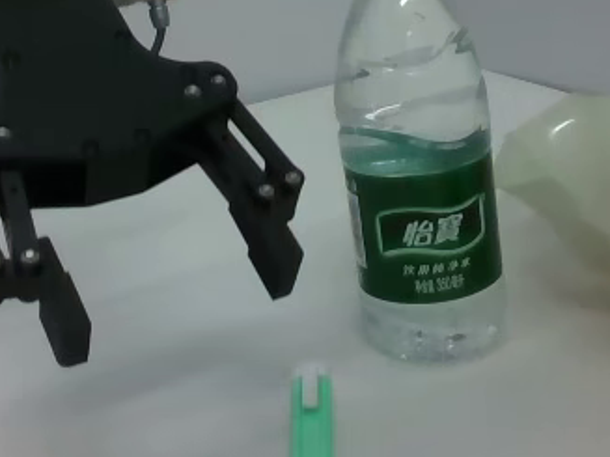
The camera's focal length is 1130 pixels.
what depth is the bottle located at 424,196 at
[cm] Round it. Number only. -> 43
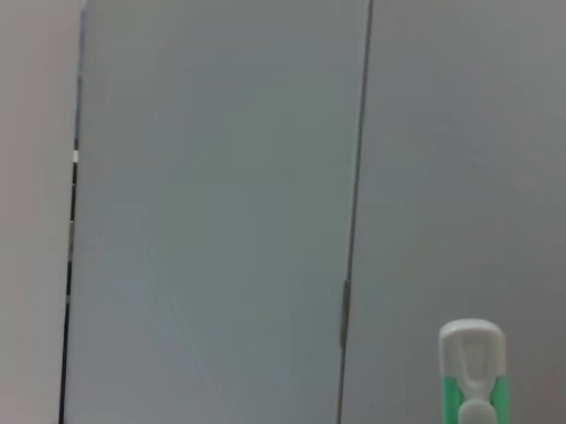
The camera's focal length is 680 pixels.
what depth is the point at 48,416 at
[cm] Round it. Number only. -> 75
